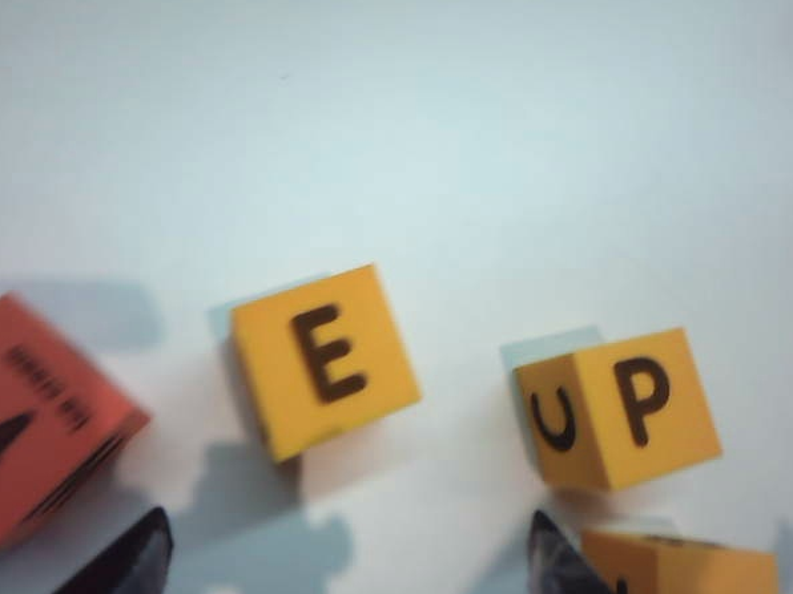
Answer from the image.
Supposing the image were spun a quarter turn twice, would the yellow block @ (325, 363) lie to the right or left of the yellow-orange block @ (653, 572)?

Right

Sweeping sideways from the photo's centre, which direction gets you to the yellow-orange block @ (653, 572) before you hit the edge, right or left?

Right

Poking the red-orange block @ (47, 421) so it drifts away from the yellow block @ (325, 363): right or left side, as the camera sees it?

Right

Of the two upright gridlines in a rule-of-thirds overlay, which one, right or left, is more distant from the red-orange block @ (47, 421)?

Right

